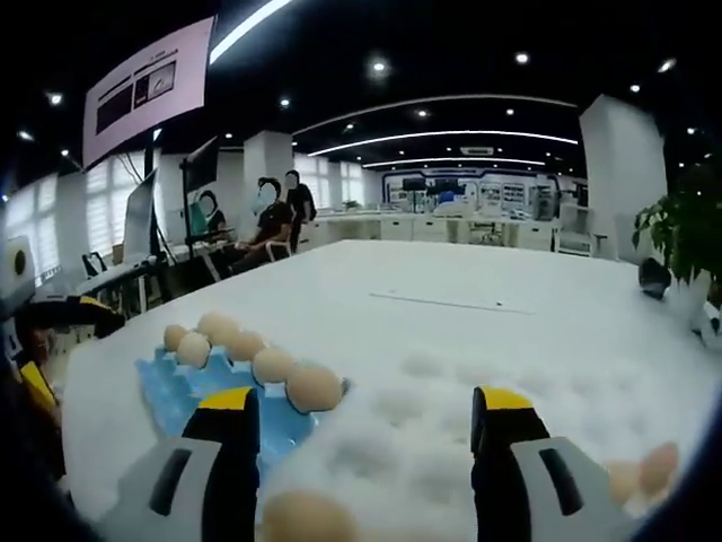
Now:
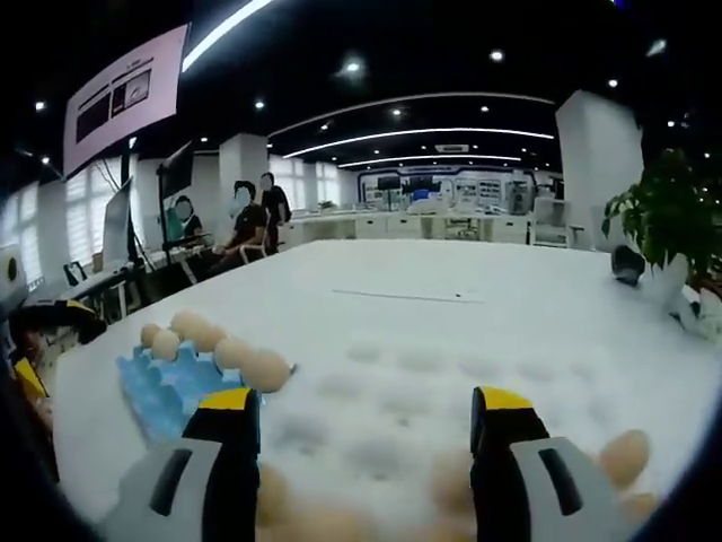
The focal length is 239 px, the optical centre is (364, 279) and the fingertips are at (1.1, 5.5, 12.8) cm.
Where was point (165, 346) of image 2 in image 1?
[192, 351]
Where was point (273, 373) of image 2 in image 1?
[324, 389]
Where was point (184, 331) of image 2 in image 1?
[213, 335]
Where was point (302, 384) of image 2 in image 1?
[351, 398]
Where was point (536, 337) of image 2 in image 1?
[572, 349]
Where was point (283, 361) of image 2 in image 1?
[333, 376]
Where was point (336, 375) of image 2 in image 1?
[375, 385]
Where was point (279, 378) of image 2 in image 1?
[331, 395]
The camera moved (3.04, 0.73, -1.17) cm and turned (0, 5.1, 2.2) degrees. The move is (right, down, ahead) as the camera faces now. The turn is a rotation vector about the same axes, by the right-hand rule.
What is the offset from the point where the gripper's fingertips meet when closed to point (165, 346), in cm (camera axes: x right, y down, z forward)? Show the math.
Same point in image 1: (192, 351)
Lens distortion: too large to triangulate
Depth by eye: about 18.5 cm
Right of the camera: about -21.9 cm
Down from the camera: about 7.3 cm
Offset = (right, down, depth) - fingertips = (-21.9, 7.3, 18.5) - (1.1, 5.5, 12.8) = (-23.0, 1.8, 5.7) cm
Is that point where the fingertips would close? no
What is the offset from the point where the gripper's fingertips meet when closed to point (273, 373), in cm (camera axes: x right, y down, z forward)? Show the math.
Same point in image 1: (324, 389)
Lens distortion: too large to triangulate
Depth by eye: about 16.7 cm
Right of the camera: about -7.2 cm
Down from the camera: about 7.3 cm
Offset = (right, down, depth) - fingertips = (-7.2, 7.3, 16.7) - (1.1, 5.5, 12.8) = (-8.3, 1.8, 3.9) cm
Is that point where the fingertips would close? no
